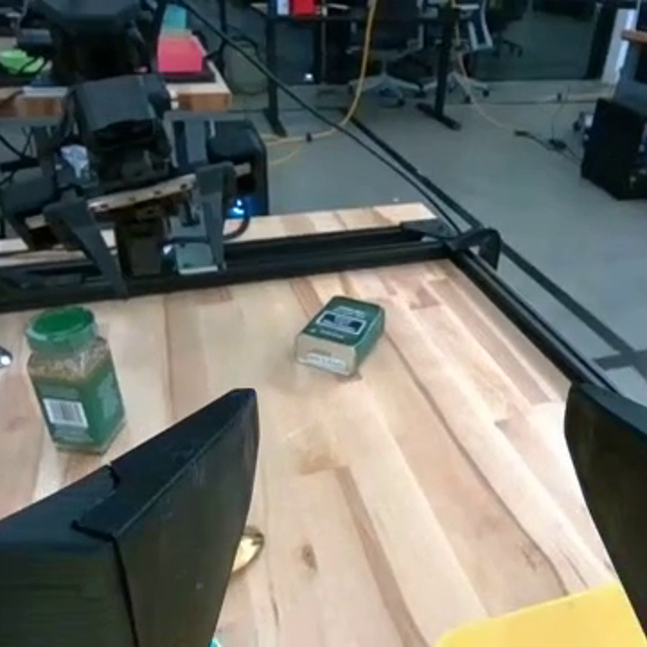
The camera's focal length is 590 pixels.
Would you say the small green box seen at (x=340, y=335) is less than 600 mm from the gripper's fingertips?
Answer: yes
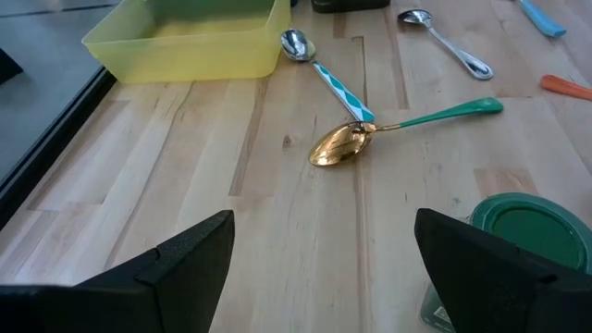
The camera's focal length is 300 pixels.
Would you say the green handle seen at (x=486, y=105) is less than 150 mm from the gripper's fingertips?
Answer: no
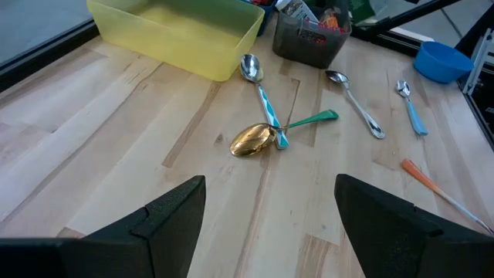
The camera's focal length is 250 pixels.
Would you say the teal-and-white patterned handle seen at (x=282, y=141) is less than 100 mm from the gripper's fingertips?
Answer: no
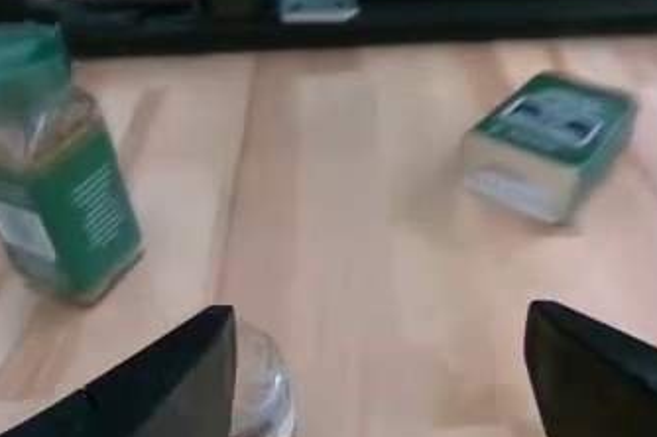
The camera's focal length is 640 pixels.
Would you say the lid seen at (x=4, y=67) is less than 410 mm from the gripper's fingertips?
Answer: yes
